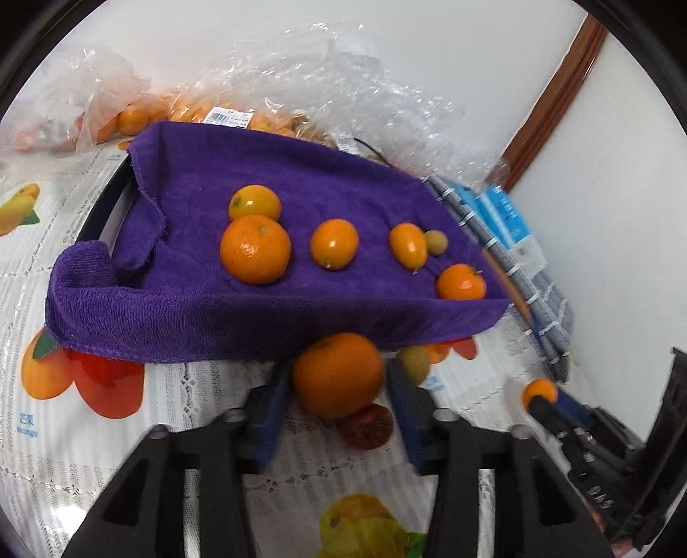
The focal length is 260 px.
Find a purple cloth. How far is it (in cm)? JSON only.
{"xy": [165, 301], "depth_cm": 8.3}
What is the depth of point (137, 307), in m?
0.077
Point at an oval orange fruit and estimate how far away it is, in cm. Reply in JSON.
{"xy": [335, 241], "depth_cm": 16.4}
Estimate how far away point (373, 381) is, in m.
0.105
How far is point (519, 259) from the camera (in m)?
0.327
